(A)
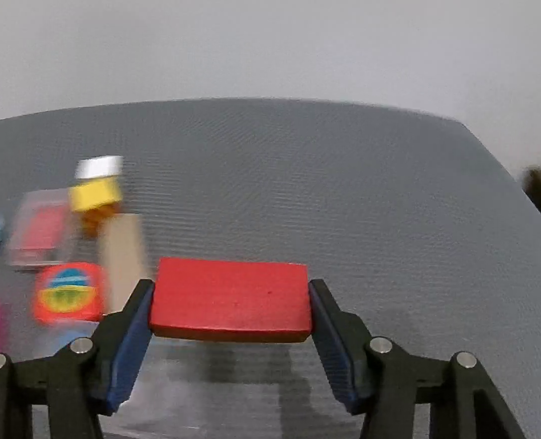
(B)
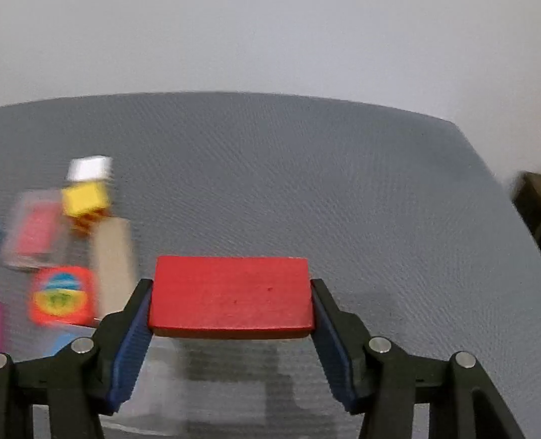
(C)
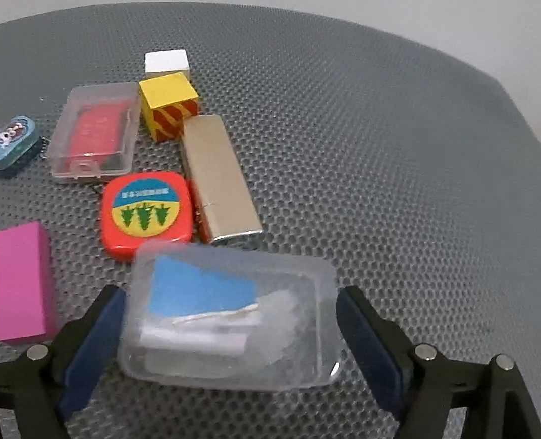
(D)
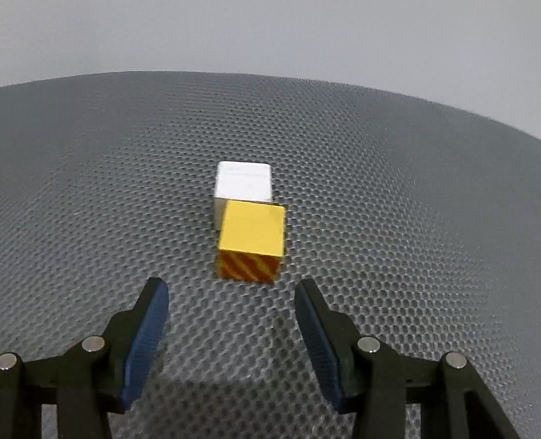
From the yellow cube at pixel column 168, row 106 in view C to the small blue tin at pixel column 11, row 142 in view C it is 124 mm.
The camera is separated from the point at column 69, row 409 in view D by 47 mm.
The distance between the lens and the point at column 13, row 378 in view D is 49 mm.
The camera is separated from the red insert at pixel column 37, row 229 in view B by 197 mm.
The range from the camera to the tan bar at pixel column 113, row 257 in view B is 195 mm.
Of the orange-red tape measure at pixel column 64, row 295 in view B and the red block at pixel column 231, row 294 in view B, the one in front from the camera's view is the red block.
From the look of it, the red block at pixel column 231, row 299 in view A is 114 mm from the camera.
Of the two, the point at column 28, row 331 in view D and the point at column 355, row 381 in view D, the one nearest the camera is the point at column 355, row 381 in view D.
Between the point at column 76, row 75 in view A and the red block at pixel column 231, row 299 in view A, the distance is 389 mm.
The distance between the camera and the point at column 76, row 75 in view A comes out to 322 mm.
